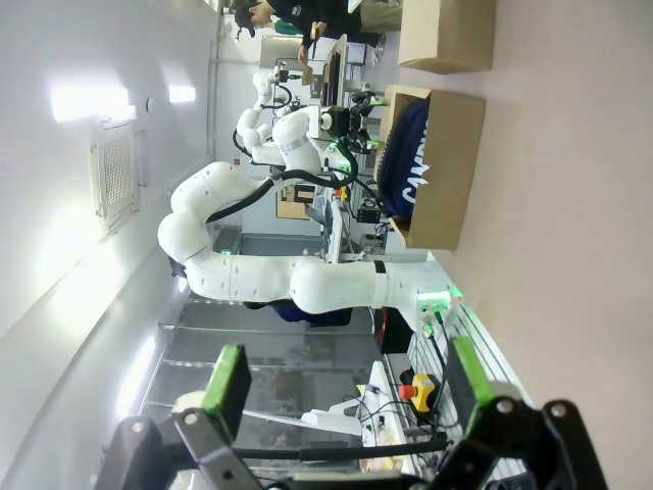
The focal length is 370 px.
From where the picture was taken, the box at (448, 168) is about 49.9 centimetres away.
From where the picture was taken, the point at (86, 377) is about 222.3 centimetres away.
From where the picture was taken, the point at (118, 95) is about 243.4 centimetres away.
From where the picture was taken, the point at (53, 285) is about 182.9 centimetres away.
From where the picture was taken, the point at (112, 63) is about 225.8 centimetres away.
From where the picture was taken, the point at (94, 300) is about 232.1 centimetres away.
